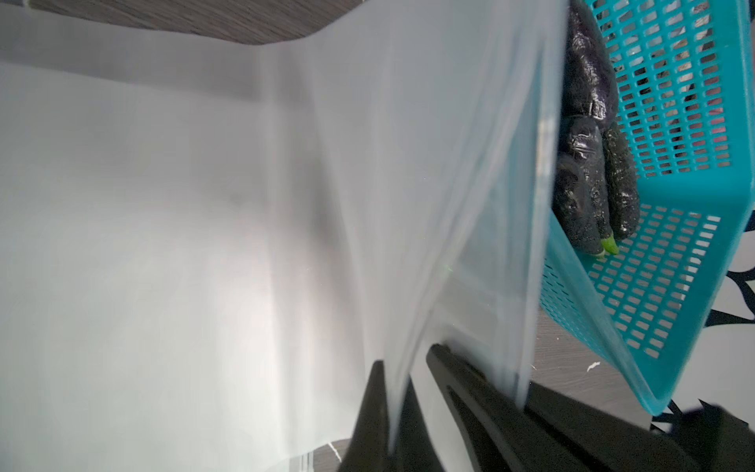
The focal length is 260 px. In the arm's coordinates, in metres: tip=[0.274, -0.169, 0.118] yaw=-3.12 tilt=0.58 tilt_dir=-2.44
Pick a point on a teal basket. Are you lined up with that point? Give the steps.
Teal basket: at (633, 302)
Spot straight below the gripper: (320, 290)
Gap right in the image ≈ 0.314 m
Gap up in the image ≈ -0.047 m
Image right, in the arm's axes = (cos(yaw), sin(yaw)) = (cos(-3.12), sin(-3.12)) = (-1.000, -0.022)
Image up, in the arm's axes = (-sin(yaw), cos(yaw)) = (0.022, -1.000)
Move = gap right * image right + gap up * image up = 0.314 * (-1.000, -0.022) + (-0.047) * (0.022, -1.000) = (-0.315, 0.040) m
Target = tip + move = (0.274, -0.169) + (-0.315, 0.040) = (-0.041, -0.129) m
Distance to move = sqrt((-0.315)^2 + 0.040^2) = 0.318 m
Lined up (within 0.02 m)? 0.318 >= 0.02, so no
